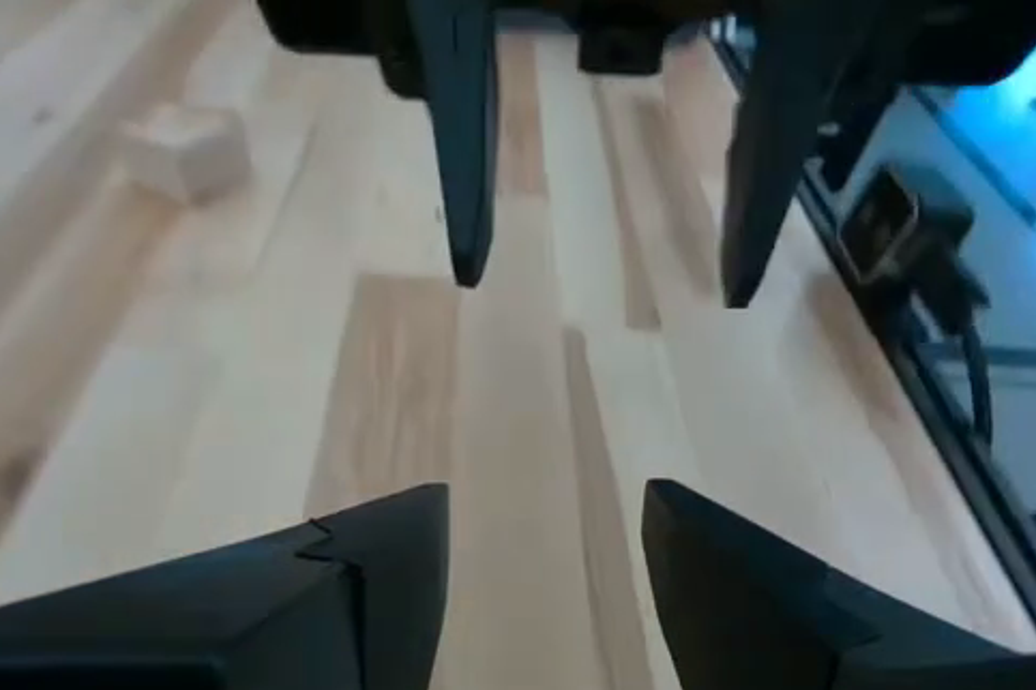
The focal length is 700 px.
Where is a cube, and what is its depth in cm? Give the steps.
Position in the image: (185, 157)
Edge pixels: (123, 154), (247, 154)
Span in pixels = 247 − 123 = 124 px
Actual span ≈ 5.7 cm
Depth = focal length × actual span ÷ span in pixels = 700 × 5.7 ÷ 124 = 32.2 cm
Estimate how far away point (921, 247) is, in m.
0.29
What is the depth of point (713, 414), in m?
0.27
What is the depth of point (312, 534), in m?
0.08
